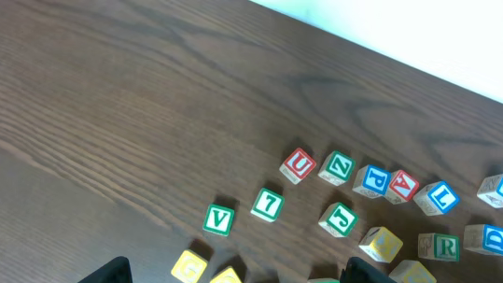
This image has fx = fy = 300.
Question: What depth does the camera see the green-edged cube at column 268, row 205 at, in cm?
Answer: Roughly 35.4 cm from the viewpoint.

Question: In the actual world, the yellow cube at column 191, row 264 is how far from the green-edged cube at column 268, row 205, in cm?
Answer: About 10.9 cm, straight-line.

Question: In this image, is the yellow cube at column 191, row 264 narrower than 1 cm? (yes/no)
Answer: No.

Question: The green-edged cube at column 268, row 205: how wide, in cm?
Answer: I'd say 3.0 cm.

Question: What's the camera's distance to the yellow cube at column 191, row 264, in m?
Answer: Its depth is about 0.335 m.

